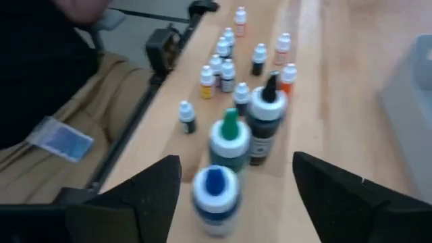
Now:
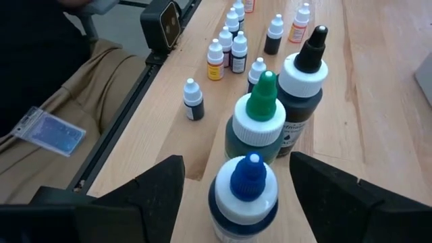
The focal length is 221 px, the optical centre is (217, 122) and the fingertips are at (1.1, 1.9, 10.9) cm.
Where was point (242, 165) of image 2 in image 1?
[208, 173]
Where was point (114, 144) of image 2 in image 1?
[121, 152]
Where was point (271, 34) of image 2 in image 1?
[255, 59]
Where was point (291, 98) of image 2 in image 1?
[258, 120]
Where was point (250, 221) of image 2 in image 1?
[219, 209]
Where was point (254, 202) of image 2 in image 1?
[220, 196]
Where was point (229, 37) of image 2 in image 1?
[218, 63]
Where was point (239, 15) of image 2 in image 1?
[230, 41]
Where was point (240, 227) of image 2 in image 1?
[213, 214]
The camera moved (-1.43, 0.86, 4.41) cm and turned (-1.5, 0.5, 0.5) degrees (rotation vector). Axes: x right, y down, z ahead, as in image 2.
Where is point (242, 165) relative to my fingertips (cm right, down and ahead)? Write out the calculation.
Same point in image 1: (208, 173)
Lens distortion: small
Without the rotation = (208, 173) rotated by (1.5, -0.5, -0.5) degrees = (207, 167)
Disparity in x = 207 − 242 = -35 px
Pixels from centre = 207 − 217 = -10 px
Depth = (focal length × move right − pixels from centre × move ahead) / disparity = (221 × (-1.43) − (-10) × 4.41) / (-35) = (-316.03 − (-44.1)) / (-35) = -271.93 / (-35) = 7.8 cm
Right of the camera = (x − centre x) × depth / focal length = (242 − 217) × 7.8 / 221 = 0.9 cm
Down from the camera = (y − centre y) × depth / focal length = (165 − 122) × 7.8 / 221 = 1.5 cm
Offset = (right, down, depth) − fingertips = (0.9, 1.5, 7.8) − (1.1, 1.9, 10.9) = (-0.2, -0.4, -3.1) cm
If I closed now, would that point be between the fingertips? maybe
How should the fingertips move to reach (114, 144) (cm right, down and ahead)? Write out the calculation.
Same point in image 1: (121, 152)
Lens distortion: small
Without the rotation = (121, 152) rotated by (1.5, -0.5, -0.5) degrees = (119, 147)
Disparity in x = 119 − 114 = 5 px, too small to triangulate
Depth ≈ 21.4 cm
Right of the camera = (x − centre x) × depth / focal length = (114 − 217) × 21.4 / 221 = -10.0 cm
Down from the camera = (y − centre y) × depth / focal length = (144 − 122) × 21.4 / 221 = 2.1 cm
Offset = (right, down, depth) − fingertips = (-10.0, 2.1, 21.4) − (1.1, 1.9, 10.9) = (-11.1, 0.2, 10.5) cm
If I closed now, would that point be between the fingertips? no
